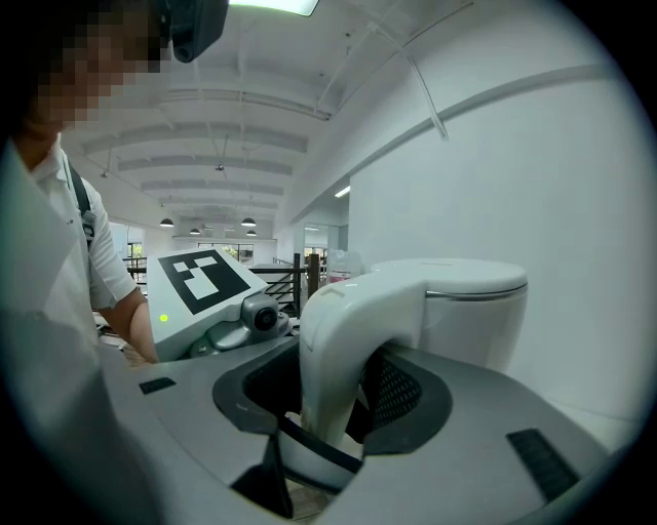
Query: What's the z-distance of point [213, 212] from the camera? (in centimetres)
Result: 449.3 centimetres
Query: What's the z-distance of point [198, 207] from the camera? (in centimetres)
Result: 434.1 centimetres
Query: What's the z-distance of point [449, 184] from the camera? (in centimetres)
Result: 65.3 centimetres
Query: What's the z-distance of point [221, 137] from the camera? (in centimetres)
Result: 210.1 centimetres
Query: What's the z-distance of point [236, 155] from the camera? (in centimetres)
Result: 292.8 centimetres
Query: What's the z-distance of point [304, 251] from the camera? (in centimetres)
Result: 466.9 centimetres
